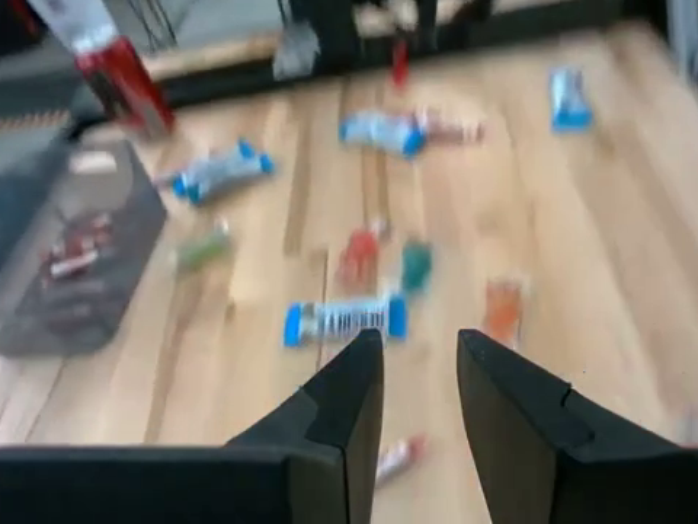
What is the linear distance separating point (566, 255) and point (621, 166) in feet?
0.374

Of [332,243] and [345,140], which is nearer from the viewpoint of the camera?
[332,243]

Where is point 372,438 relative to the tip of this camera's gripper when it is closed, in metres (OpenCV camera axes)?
(-0.013, 0.012, -0.024)

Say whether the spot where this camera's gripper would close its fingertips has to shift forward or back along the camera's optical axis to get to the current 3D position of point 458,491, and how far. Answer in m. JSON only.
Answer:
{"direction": "forward", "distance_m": 0.166}

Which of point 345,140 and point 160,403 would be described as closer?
point 160,403

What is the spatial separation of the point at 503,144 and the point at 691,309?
0.222 metres

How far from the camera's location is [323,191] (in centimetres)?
47.1

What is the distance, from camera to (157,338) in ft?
1.326

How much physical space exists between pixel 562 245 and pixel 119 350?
1.226ft

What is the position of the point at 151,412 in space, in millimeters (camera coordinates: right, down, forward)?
(-147, 113, 360)

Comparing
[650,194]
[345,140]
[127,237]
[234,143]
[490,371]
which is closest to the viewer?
[490,371]

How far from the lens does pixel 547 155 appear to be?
428mm

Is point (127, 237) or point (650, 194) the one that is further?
point (127, 237)

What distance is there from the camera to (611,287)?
0.330 m

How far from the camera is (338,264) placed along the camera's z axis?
40.7 centimetres

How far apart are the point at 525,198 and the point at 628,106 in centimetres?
15.9

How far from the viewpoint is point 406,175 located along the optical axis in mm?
456

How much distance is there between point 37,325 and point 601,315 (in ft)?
1.385

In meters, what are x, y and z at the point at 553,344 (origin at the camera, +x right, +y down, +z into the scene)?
(0.141, 0.056, 0.315)

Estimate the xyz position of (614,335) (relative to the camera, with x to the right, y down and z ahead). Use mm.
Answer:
(180, 50, 307)

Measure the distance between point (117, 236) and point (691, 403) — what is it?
1.479ft

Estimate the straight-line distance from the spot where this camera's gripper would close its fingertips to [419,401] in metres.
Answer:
0.221

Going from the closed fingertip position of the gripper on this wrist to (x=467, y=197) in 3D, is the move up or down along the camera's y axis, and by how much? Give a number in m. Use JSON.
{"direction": "up", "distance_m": 0.078}

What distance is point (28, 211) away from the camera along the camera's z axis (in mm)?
502

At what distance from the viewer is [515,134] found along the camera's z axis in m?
0.456

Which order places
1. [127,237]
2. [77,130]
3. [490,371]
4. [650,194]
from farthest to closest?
[77,130]
[127,237]
[650,194]
[490,371]

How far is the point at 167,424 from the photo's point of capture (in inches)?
13.82
